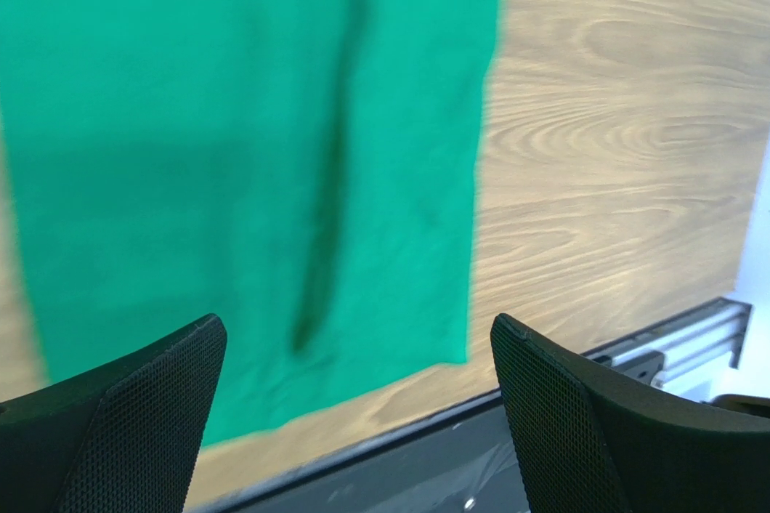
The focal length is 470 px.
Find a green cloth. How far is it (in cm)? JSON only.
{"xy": [242, 133], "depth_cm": 21.6}
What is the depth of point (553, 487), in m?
0.100
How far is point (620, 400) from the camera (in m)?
0.080
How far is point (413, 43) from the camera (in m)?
0.252
